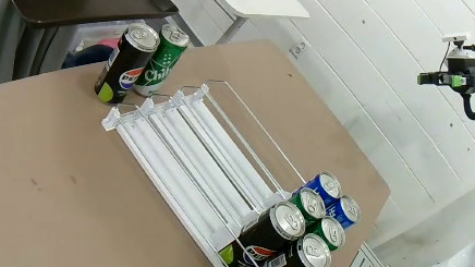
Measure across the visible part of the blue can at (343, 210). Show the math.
Real span ≈ 4.9 cm
Endpoints: (334, 201), (355, 222)
Span in pixels = √((355 − 334)² + (222 − 201)²) = 30 px
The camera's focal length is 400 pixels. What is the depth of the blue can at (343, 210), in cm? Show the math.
Distance = focal length × real span ÷ span in pixels = 400 × 4.9 ÷ 30 = 65.3 cm
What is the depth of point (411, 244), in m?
2.182
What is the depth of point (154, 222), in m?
0.552
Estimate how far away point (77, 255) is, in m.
0.447
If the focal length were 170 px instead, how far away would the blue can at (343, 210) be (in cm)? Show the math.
Distance = focal length × real span ÷ span in pixels = 170 × 4.9 ÷ 30 = 27.8 cm
